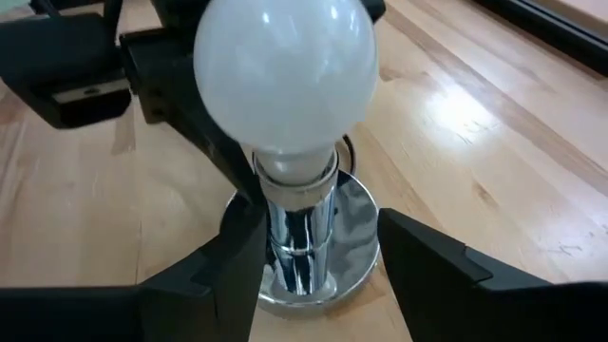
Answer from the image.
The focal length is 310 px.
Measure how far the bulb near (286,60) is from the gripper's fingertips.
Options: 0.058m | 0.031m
0.058m
